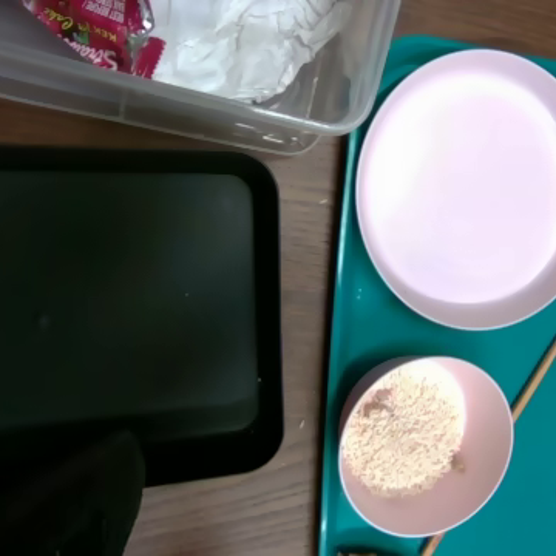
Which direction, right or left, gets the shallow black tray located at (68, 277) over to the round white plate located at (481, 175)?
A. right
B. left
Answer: A.
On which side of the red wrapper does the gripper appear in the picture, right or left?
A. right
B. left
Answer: A.
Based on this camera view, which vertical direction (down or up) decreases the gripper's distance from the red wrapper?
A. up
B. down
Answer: A.
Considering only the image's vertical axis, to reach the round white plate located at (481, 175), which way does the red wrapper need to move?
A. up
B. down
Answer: B.
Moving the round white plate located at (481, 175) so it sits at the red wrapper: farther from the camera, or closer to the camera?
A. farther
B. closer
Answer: B.
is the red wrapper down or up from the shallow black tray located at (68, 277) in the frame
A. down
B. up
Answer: B.
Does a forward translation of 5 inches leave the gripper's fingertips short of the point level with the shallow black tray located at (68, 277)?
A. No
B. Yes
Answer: B.
